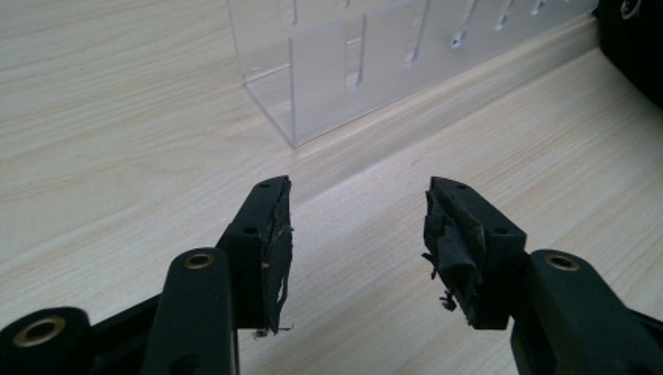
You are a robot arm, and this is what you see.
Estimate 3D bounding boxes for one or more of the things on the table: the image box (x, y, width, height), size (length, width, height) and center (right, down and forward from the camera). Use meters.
- black plastic part: [424, 177, 103, 153]; [0.049, 0.017, 0.072]; [0.039, 0.027, 0.120] m

